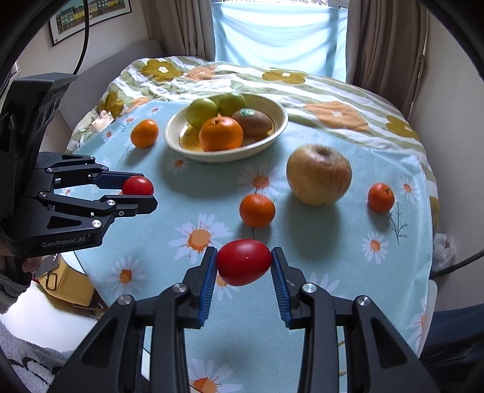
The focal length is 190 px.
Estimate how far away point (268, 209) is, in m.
0.177
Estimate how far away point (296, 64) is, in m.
1.103
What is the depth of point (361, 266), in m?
0.160
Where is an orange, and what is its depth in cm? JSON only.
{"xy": [145, 133], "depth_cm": 27.2}
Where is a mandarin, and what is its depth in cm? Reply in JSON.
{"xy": [257, 210], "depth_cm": 17.6}
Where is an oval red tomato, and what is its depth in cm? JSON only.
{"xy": [243, 262], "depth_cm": 10.0}
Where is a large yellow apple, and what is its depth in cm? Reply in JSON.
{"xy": [319, 174], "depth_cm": 16.1}
